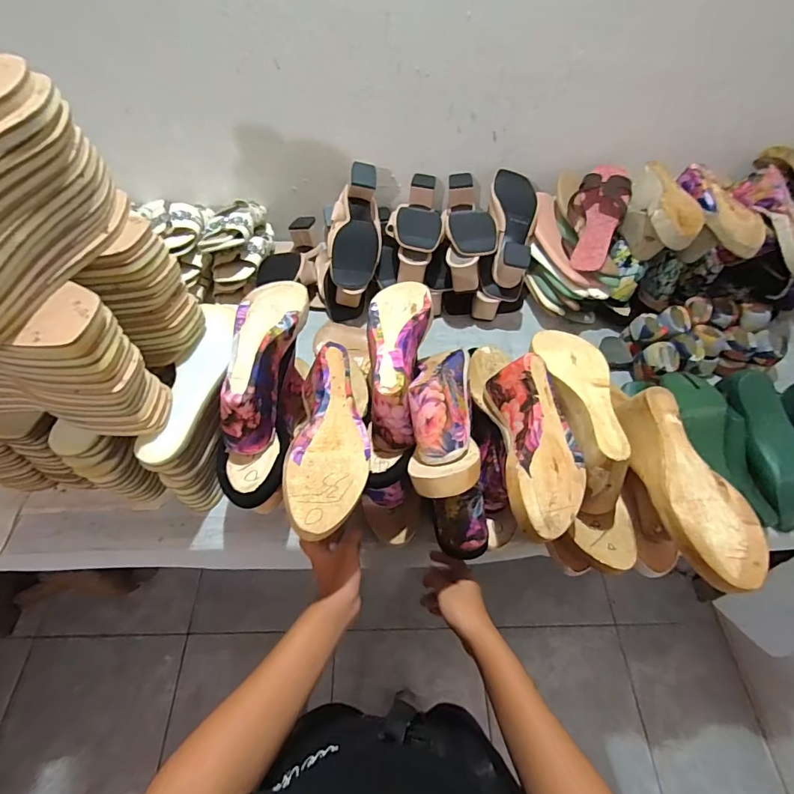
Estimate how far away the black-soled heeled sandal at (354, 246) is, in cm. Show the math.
Edge pixels: (369, 164), (341, 307)
Actual span ≈ 27.0 cm
Span in the image = √((369 − 341)² + (307 − 164)²) = 146 px
Focal length ≈ 430 px
Depth = focal length × actual span / span in the image = 430 × 27.0 / 146 = 79.5 cm
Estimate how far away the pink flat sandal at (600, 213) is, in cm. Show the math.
Edge pixels: (613, 166), (572, 268)
Actual span ≈ 20.9 cm
Span in the image = √((613 − 572)² + (268 − 166)²) = 110 px
Depth = focal length × actual span / span in the image = 430 × 20.9 / 110 = 81.7 cm
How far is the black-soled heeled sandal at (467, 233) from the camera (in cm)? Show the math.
Edge pixels: (469, 173), (469, 293)
Actual span ≈ 23.1 cm
Span in the image = 293 − 173 = 120 px
Depth = focal length × actual span / span in the image = 430 × 23.1 / 120 = 82.8 cm
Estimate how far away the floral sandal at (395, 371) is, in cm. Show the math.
Edge pixels: (396, 283), (396, 481)
Actual span ≈ 25.1 cm
Span in the image = 481 − 283 = 198 px
Depth = focal length × actual span / span in the image = 430 × 25.1 / 198 = 54.5 cm
